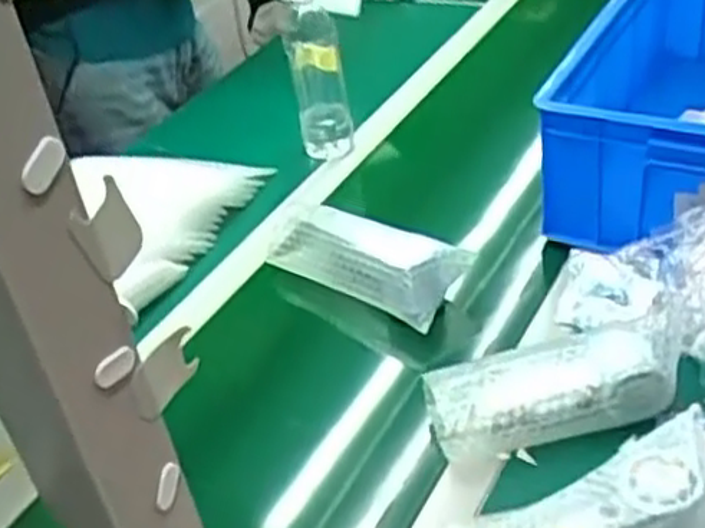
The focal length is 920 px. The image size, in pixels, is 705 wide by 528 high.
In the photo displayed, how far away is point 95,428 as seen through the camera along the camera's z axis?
1.043ft

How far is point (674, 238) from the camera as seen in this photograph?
817 millimetres

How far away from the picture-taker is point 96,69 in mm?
1307

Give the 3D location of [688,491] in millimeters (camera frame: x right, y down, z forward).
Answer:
(229, 155, 623)

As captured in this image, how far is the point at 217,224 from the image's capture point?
1.03 m

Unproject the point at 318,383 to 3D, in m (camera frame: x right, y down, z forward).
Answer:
(-0.043, 0.149, 1.147)

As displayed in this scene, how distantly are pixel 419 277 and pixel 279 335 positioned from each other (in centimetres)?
27.3

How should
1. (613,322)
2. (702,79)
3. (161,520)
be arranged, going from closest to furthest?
1. (161,520)
2. (613,322)
3. (702,79)

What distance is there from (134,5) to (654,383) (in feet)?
2.75

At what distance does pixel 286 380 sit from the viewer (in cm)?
114.1

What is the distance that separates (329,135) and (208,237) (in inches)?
8.50

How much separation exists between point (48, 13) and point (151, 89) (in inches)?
8.29

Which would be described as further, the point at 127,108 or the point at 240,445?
the point at 127,108

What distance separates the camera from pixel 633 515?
622mm

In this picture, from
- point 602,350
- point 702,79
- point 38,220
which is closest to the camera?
point 38,220

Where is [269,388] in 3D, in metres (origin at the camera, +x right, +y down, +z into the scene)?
(-0.103, 0.154, 1.147)

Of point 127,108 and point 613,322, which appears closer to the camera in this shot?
point 613,322

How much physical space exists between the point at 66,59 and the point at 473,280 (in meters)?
0.69

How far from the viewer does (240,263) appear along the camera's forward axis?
3.359 ft

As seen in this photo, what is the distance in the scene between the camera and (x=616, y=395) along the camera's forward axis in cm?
72.8

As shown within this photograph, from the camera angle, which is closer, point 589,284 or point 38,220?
point 38,220

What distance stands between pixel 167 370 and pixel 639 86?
0.96 meters

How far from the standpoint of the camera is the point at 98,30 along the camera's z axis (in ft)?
4.12
